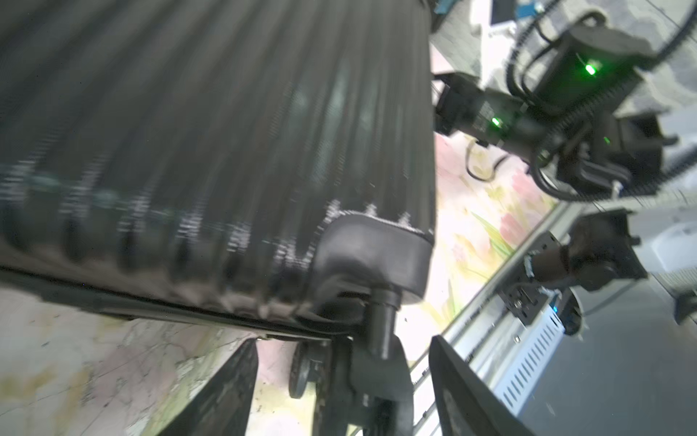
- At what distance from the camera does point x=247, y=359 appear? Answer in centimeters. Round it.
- 8 cm
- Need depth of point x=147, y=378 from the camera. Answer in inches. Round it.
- 10 in
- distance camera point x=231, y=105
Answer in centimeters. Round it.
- 11 cm
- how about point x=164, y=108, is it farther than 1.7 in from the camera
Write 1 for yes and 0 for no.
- 1
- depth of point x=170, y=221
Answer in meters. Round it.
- 0.09 m
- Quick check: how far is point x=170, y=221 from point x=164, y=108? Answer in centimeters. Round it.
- 4 cm
